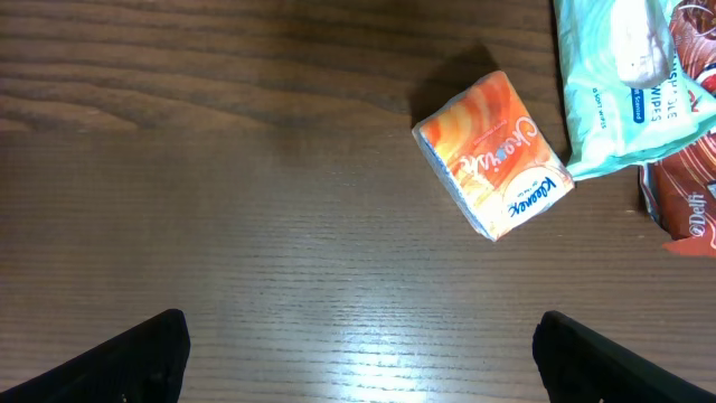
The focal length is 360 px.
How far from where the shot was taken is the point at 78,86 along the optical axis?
200mm

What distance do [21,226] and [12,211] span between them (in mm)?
10

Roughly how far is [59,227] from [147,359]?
18.7cm

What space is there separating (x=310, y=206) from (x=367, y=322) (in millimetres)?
80

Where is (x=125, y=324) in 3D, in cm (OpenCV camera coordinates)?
(-14.4, 7.5, 22.0)

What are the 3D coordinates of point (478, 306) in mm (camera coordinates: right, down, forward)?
(72, 64, 224)

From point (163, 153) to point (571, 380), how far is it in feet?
0.70

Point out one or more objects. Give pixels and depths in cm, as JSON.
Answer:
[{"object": "small orange tissue pack", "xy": [491, 157], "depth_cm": 18.0}]

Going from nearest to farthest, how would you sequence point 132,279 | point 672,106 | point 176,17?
1. point 672,106
2. point 176,17
3. point 132,279

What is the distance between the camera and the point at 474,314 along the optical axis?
0.22 meters

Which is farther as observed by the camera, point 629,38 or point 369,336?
point 369,336

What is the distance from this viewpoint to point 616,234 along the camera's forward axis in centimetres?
21.9

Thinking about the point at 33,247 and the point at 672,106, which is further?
the point at 33,247

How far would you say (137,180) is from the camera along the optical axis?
208 mm

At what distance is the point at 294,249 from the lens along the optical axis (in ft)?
0.71

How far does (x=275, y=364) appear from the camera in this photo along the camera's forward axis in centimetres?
22.6

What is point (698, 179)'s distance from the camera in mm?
191

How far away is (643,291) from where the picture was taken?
0.23m
